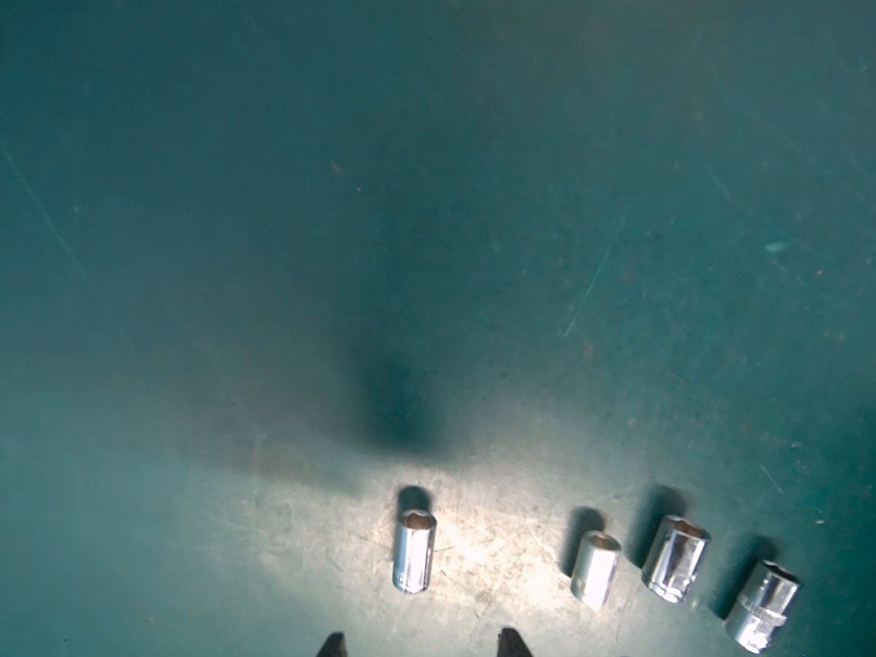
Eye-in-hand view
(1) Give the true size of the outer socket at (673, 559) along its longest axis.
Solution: ~23 millimeters
